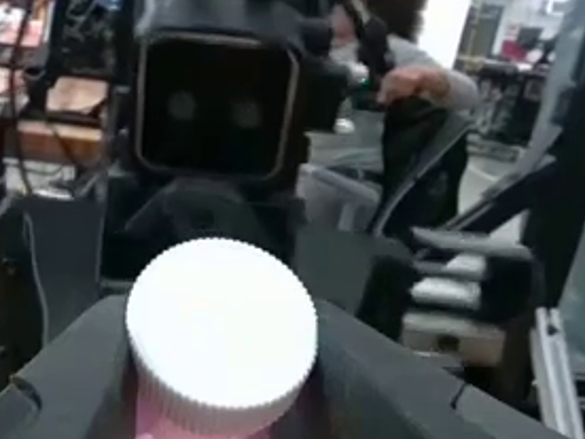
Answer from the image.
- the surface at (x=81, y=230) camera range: 7.2 in
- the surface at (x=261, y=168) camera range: 8.0 in
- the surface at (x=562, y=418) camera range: 23.5 in
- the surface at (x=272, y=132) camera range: 7.9 in
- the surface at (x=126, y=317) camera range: 3.7 in
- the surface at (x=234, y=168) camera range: 7.9 in
